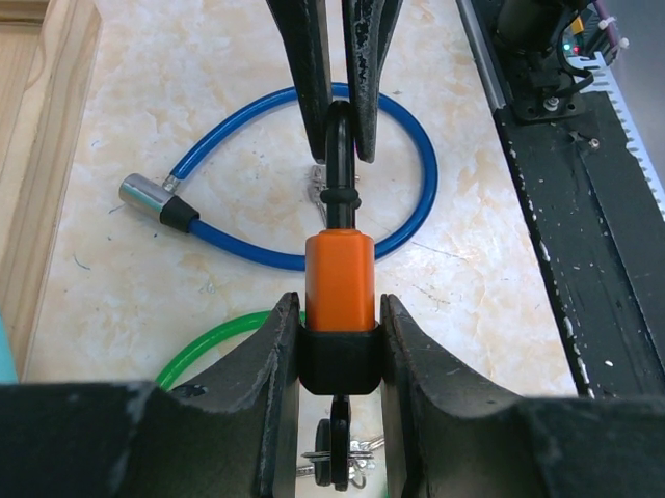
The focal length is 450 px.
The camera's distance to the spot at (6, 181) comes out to 12.3 in.
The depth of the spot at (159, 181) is 14.8 in.
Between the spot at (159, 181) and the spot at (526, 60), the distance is 14.0 in.
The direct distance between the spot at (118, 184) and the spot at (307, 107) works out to 11.8 in.
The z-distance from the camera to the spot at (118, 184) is 14.7 in.
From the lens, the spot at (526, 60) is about 16.7 in away.
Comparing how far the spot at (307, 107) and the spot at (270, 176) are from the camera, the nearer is the spot at (307, 107).
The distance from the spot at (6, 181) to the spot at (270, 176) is 7.3 in.
